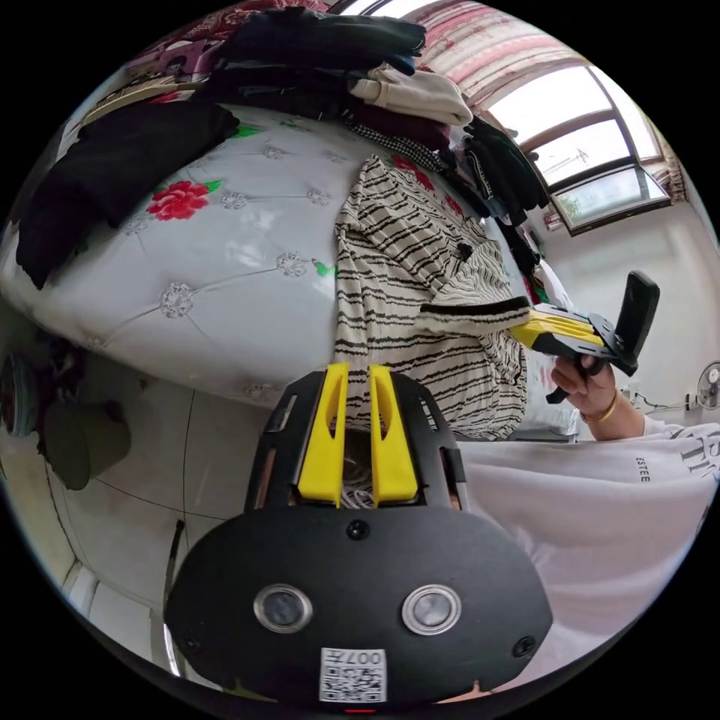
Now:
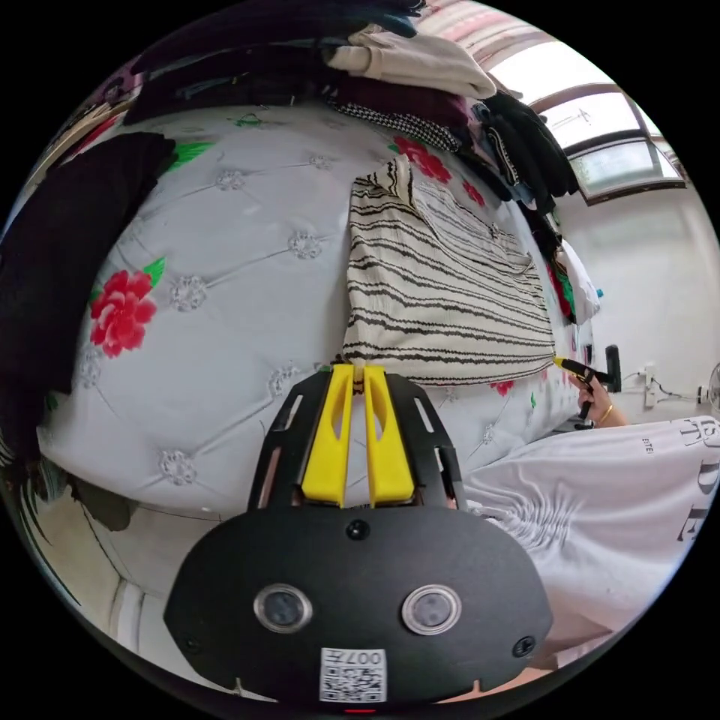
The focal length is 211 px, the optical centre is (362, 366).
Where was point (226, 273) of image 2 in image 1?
[262, 198]
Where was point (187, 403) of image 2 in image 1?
[209, 256]
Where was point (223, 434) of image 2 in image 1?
[229, 282]
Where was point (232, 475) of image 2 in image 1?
[221, 316]
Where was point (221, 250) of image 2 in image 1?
[261, 187]
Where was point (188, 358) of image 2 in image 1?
[222, 232]
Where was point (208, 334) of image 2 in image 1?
[241, 224]
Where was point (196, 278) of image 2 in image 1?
[241, 196]
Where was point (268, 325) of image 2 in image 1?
[284, 229]
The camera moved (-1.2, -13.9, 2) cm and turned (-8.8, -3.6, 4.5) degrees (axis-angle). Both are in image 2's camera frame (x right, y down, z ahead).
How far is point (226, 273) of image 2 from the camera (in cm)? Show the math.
Match in image 1: (262, 198)
Lens distortion: too large to triangulate
Estimated depth ≈ 14.1 cm
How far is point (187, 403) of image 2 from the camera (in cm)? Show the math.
Match in image 1: (209, 256)
Lens distortion: too large to triangulate
Estimated depth ≈ 12.1 cm
